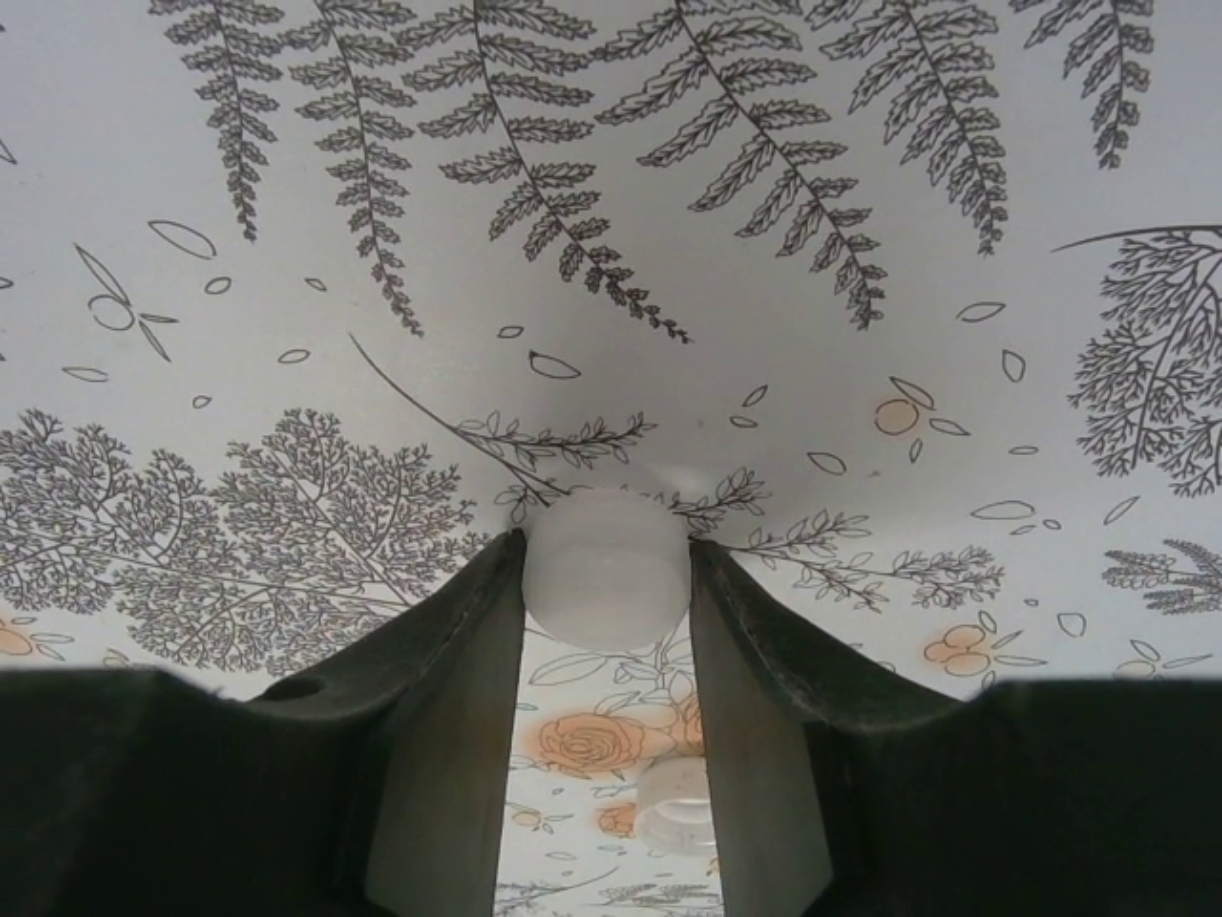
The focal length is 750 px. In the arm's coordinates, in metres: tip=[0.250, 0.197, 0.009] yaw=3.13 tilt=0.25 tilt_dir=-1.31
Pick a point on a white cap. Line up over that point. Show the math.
White cap: at (608, 564)
Going straight down, the gripper lands at: (606, 552)
Offset right in the image ≈ 0.002 m
Offset up in the image ≈ 0.009 m
Image right, in the arm's axes = (cos(yaw), sin(yaw)) = (cos(3.13), sin(3.13)) = (-1.000, 0.012)
Image up, in the arm's axes = (-sin(yaw), cos(yaw)) = (-0.012, -1.000)
Move = offset right × image right + offset up × image up = 0.002 × (-1.000, 0.012) + 0.009 × (-0.012, -1.000) = (-0.002, -0.009) m
Target = tip + move = (0.250, 0.197) + (-0.002, -0.009) = (0.248, 0.188) m
Distance to move = √((-0.002)² + (-0.009)²) = 0.009 m
Lined up already (within 0.02 m)? 0.009 < 0.02, so yes
